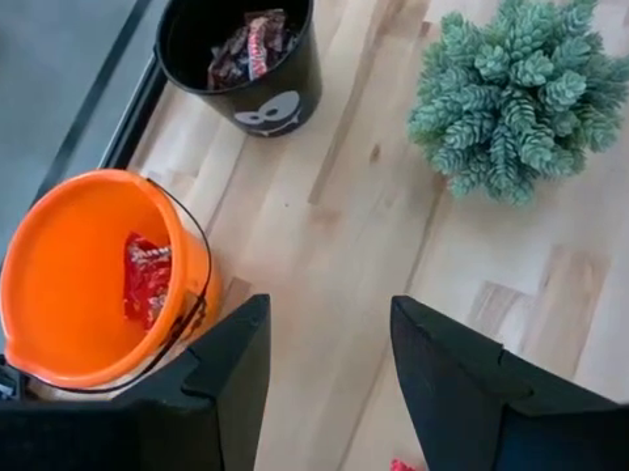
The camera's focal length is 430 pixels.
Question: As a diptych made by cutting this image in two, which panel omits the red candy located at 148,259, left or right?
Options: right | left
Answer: right

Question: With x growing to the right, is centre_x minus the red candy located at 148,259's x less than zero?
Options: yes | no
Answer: no

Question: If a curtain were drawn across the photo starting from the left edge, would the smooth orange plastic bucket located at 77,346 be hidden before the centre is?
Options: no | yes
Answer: yes

